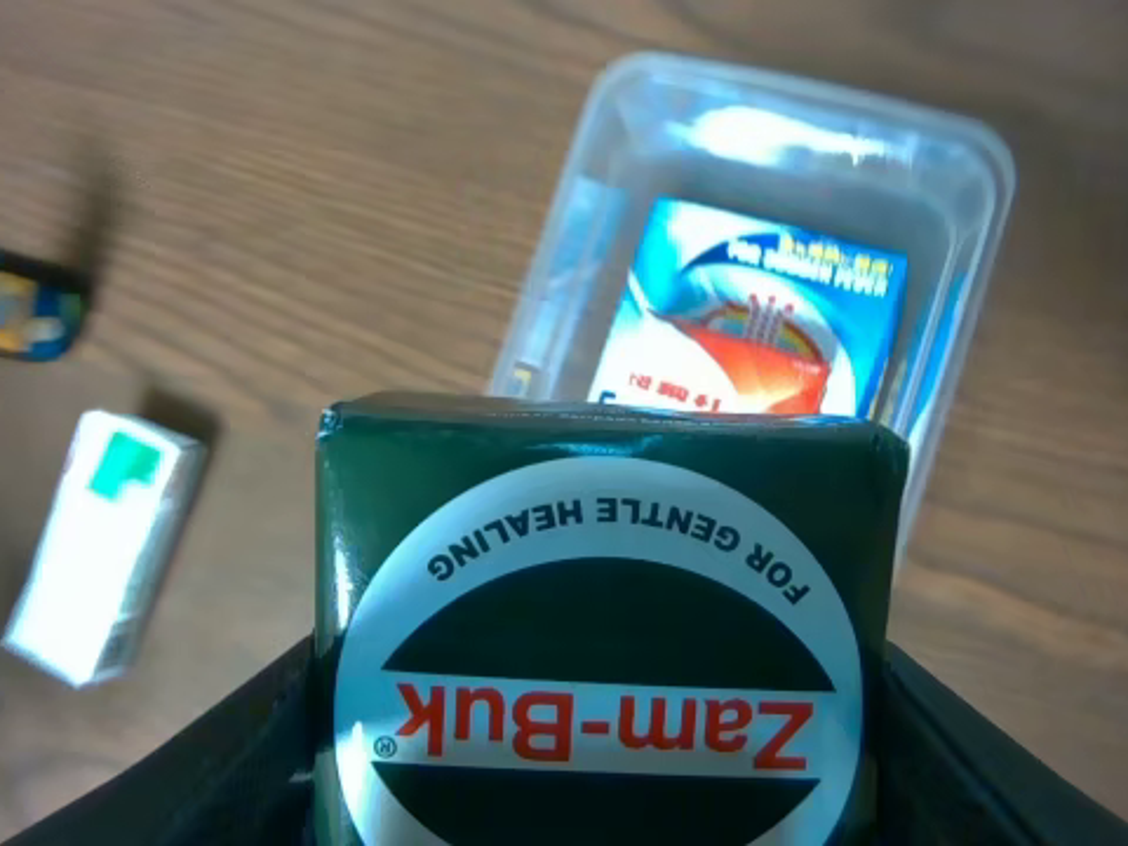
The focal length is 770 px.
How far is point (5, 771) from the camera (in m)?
0.385
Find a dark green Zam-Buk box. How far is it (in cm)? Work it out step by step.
Position in the image: (609, 567)
Opposite edges: (319, 619), (885, 624)
Span in pixels = sqrt((885 - 319)^2 + (624 - 619)^2) = 566 px
Actual span ≈ 5.9 cm
Depth = focal length * actual span / span in pixels = 770 * 5.9 / 566 = 8.0 cm
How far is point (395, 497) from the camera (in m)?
0.077
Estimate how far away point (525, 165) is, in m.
0.357
